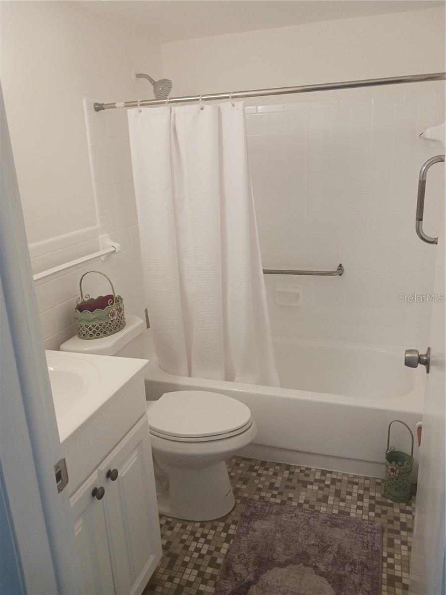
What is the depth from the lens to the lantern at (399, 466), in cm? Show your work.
Edges: (401, 420), (397, 503)
Actual size across the view ≈ 36.5 cm
Size in pixels = sqrt((401 - 397)^2 + (503 - 420)^2) = 83 px
Focal length ≈ 460 px
Depth = focal length * actual size / size in pixels = 460 * 36.5 / 83 = 202.3 cm
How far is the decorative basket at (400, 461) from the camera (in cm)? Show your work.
Edges: (401, 420), (397, 502)
Actual size across the view ≈ 36.4 cm
Size in pixels = sqrt((401 - 397)^2 + (502 - 420)^2) = 82 px
Depth = focal length * actual size / size in pixels = 460 * 36.4 / 82 = 204.2 cm
